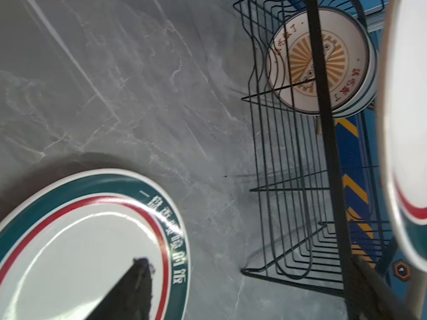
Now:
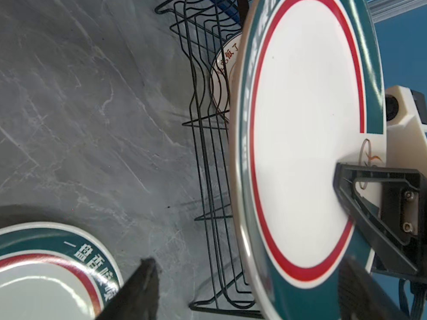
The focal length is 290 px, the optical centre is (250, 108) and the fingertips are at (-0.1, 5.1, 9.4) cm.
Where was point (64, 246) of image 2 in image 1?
[140, 194]
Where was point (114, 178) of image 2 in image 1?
[180, 142]
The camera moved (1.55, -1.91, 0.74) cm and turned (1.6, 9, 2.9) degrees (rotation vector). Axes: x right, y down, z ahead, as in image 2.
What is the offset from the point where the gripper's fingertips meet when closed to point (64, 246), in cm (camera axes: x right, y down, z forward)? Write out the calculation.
Match in image 1: (140, 194)
Lens distortion: small, but non-square pixels can throw off triangulation
Depth by eye ≈ 24.4 cm
Right of the camera ≈ -15.6 cm
Down from the camera ≈ 10.8 cm
From the fingertips = (right, down, depth) - fingertips = (-15.6, 10.8, 24.4) - (-0.1, 5.1, 9.4) = (-15.5, 5.7, 15.0) cm
Between the fingers? no
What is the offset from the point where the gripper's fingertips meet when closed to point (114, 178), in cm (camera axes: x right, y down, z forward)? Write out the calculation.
Match in image 1: (180, 142)
Lens distortion: small, but non-square pixels can throw off triangulation
Depth by eye ≈ 31.5 cm
Right of the camera ≈ -14.8 cm
Down from the camera ≈ 7.1 cm
From the fingertips = (right, down, depth) - fingertips = (-14.8, 7.1, 31.5) - (-0.1, 5.1, 9.4) = (-14.7, 2.0, 22.1) cm
Between the fingers? no
